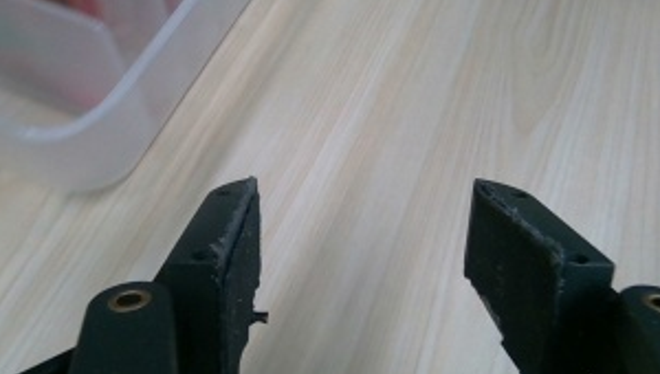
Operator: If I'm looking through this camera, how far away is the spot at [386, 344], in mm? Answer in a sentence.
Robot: In camera coordinates, the spot at [386, 344] has a depth of 165 mm.
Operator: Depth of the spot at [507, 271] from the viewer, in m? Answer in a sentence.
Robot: The distance from the camera to the spot at [507, 271] is 0.087 m.
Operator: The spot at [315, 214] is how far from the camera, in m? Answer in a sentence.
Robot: In this image, the depth of the spot at [315, 214] is roughly 0.185 m.
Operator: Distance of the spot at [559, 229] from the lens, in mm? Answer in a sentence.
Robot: From the lens, the spot at [559, 229] is about 80 mm away.
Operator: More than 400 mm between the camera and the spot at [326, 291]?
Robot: no
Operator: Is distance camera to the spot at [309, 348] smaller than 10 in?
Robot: yes
